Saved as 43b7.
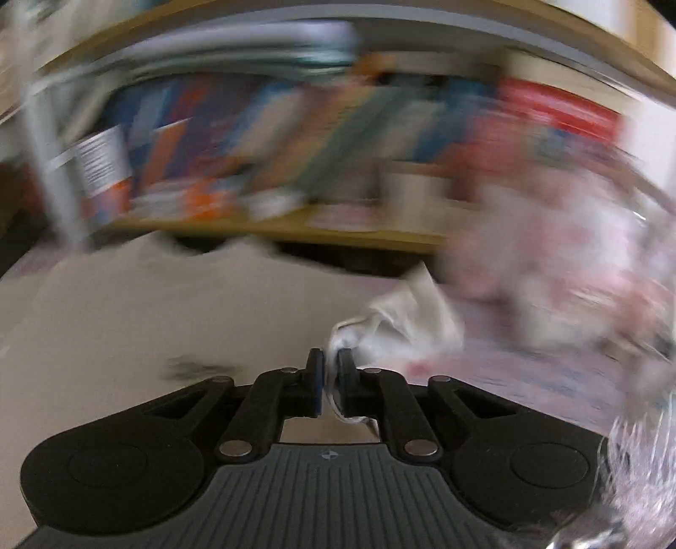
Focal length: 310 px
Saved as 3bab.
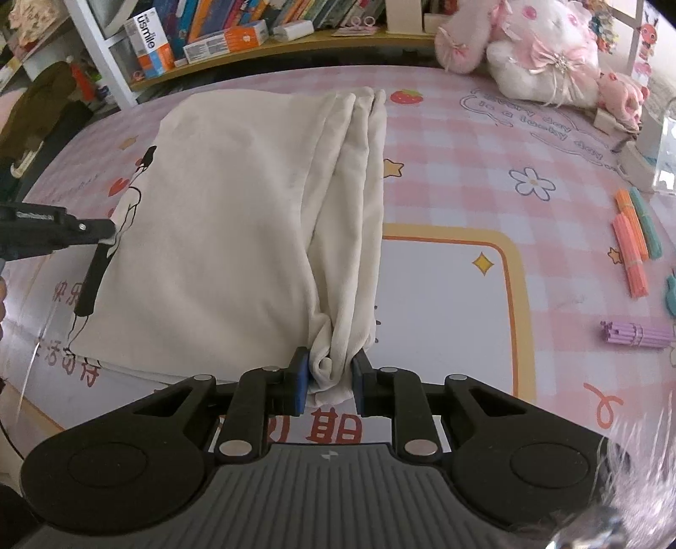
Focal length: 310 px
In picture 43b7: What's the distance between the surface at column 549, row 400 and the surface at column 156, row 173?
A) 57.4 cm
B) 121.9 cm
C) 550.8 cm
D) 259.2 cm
A
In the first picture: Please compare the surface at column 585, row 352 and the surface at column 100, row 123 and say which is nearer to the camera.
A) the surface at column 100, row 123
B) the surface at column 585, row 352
B
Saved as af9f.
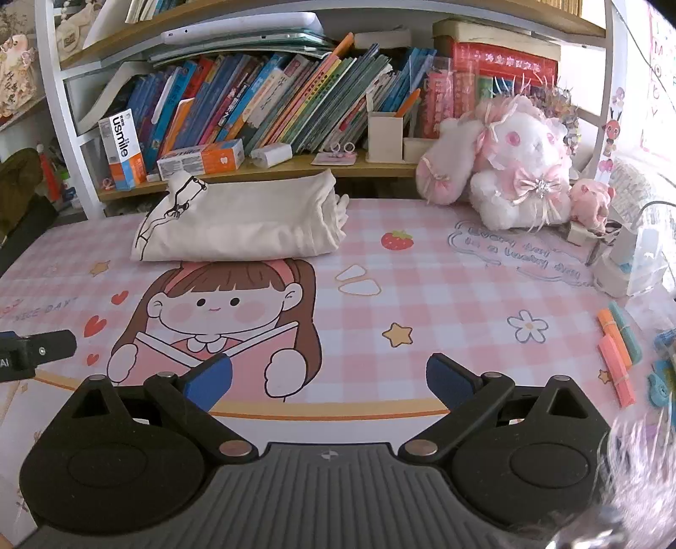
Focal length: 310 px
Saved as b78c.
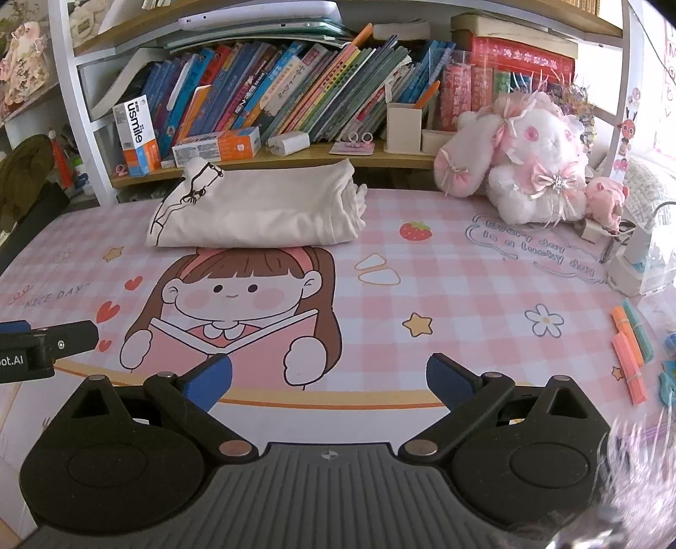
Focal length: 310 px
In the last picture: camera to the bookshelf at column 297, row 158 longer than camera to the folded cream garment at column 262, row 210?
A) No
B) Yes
B
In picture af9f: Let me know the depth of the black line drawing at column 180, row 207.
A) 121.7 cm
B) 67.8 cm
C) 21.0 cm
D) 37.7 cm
D
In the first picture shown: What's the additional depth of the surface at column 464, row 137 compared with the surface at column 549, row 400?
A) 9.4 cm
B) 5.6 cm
A
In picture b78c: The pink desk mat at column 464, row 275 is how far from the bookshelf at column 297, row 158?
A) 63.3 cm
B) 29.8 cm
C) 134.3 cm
B
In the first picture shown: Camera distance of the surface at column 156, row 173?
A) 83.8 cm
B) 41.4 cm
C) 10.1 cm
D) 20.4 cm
B
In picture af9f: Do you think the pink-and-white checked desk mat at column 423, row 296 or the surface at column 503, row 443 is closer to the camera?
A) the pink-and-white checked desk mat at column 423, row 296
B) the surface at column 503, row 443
B
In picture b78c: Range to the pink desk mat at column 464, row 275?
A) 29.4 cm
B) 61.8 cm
A
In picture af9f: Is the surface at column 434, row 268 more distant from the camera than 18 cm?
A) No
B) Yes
B
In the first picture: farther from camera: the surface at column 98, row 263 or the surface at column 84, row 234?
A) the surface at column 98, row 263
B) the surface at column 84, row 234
B
